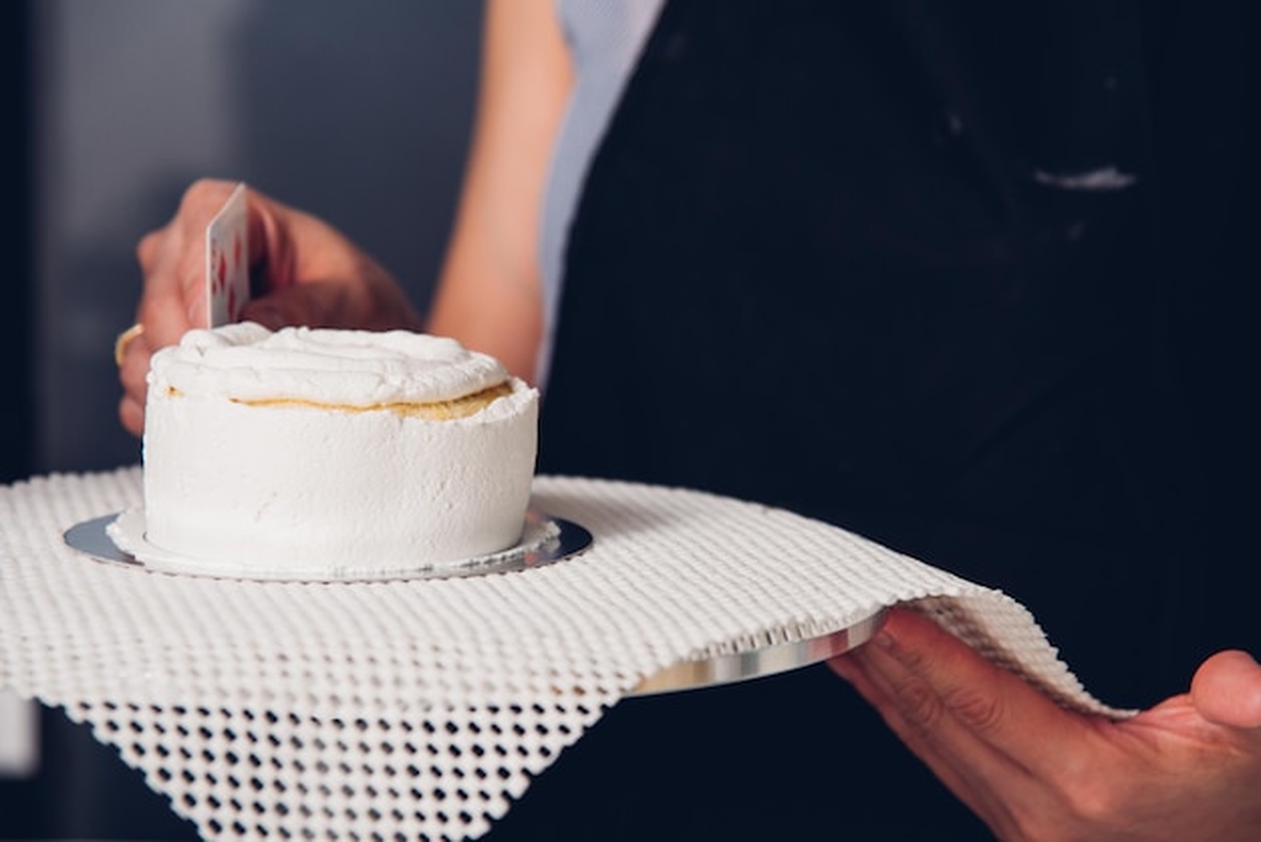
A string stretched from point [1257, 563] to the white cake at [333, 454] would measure 0.61m.
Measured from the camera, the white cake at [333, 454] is 0.91m away.
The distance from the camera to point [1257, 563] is 1.32m.
